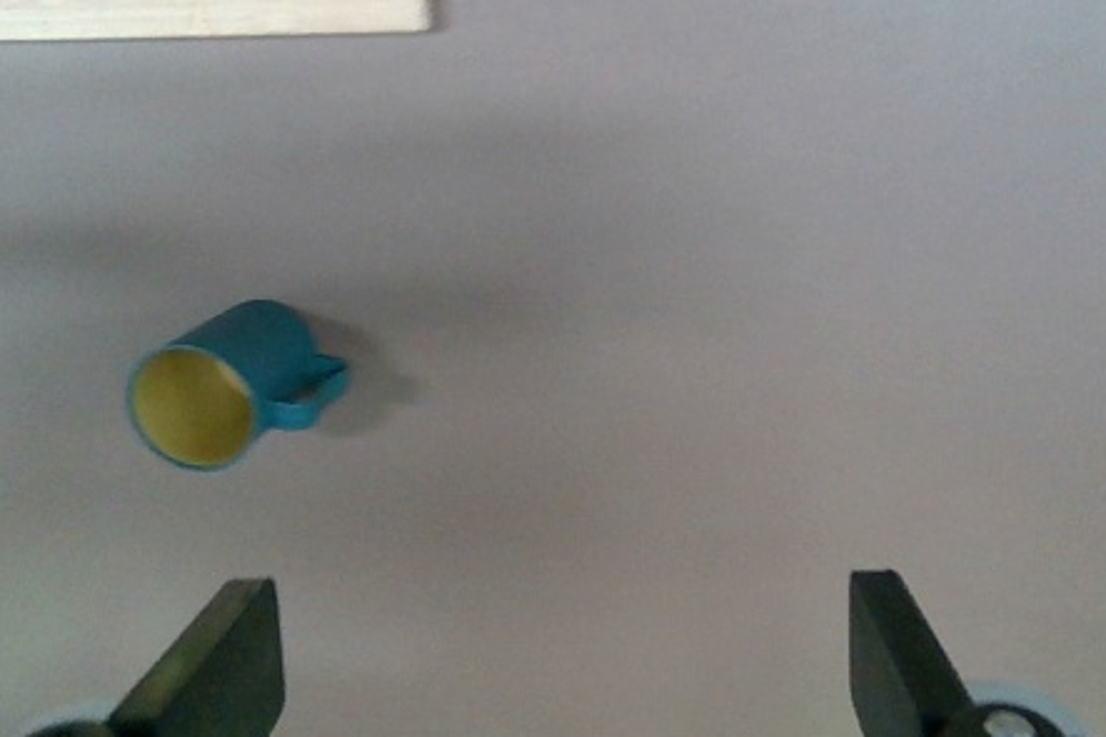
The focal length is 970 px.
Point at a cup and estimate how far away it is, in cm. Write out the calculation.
Position in the image: (238, 378)
Endpoints: (143, 436), (316, 342)
Size in the image = √((316 − 143)² + (436 − 342)²) = 197 px
Real size ≈ 11.8 cm
Distance from the camera = focal length × real size ÷ size in the image = 970 × 11.8 ÷ 197 = 58.1 cm
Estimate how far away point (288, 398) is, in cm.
60.0
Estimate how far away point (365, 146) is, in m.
0.627
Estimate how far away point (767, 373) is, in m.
0.631
